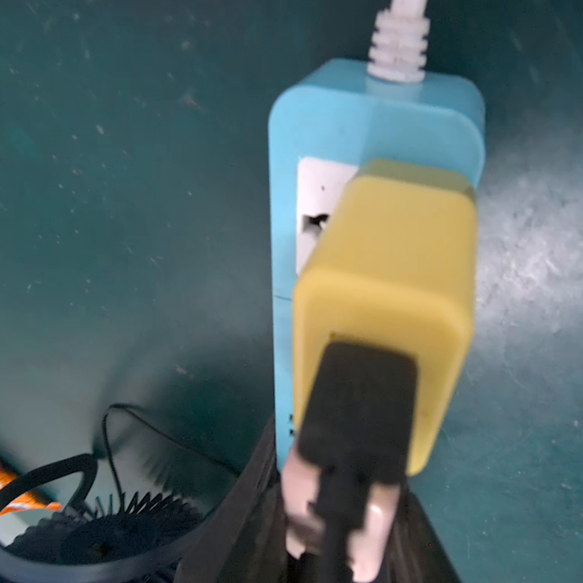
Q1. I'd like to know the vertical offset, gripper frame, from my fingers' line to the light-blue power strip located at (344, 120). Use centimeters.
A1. 8.2 up

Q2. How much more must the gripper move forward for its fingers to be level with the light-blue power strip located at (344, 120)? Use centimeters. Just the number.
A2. 3.0

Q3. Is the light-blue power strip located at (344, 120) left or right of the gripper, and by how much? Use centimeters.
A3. 0.3 to the right

